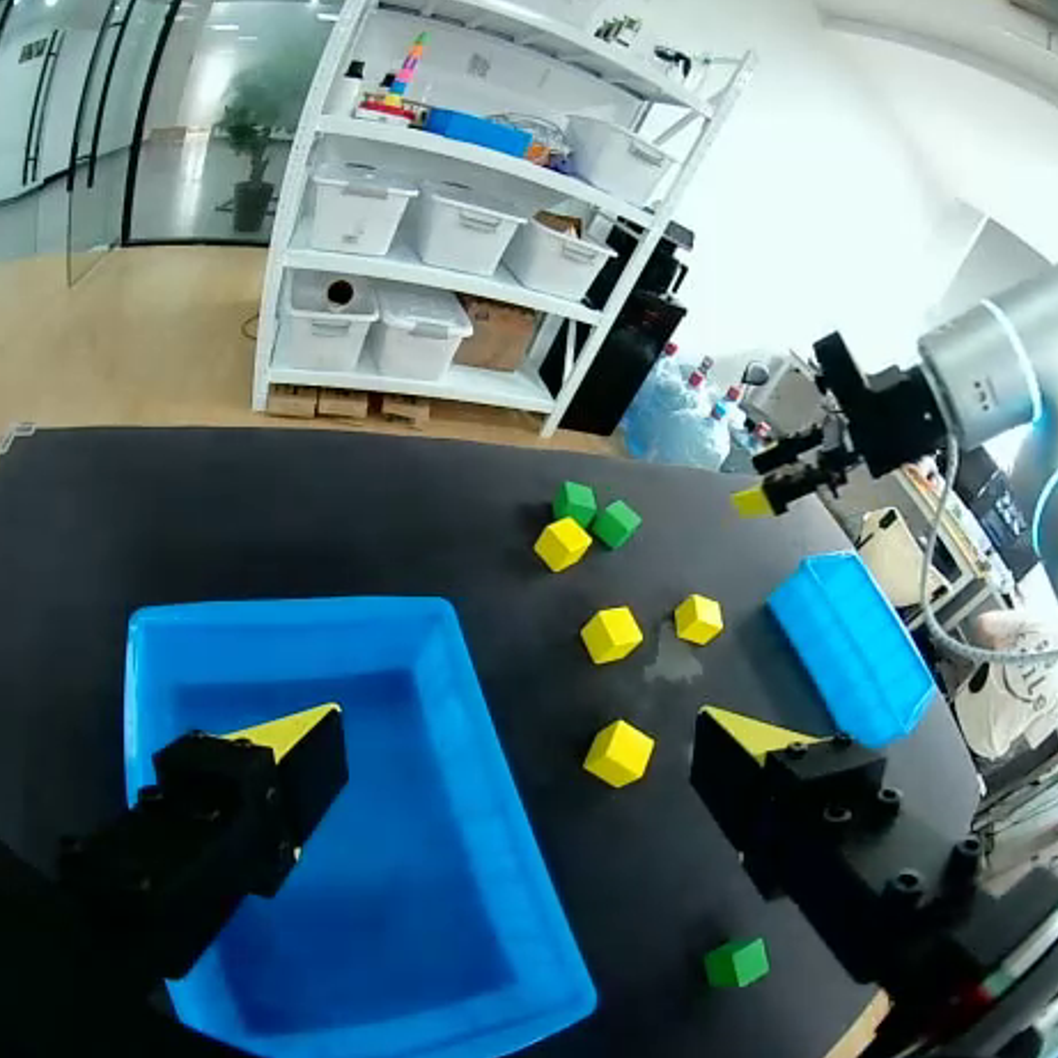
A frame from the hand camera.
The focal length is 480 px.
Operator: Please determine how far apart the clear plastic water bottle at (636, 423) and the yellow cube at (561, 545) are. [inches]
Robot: 67.0
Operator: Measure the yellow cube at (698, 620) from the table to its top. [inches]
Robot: 1.1
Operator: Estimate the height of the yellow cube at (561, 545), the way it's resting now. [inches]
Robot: 1.1
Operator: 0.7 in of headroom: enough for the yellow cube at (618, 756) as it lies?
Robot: No.
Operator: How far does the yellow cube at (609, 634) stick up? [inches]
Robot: 1.1
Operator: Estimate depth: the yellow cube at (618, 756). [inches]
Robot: 10.9
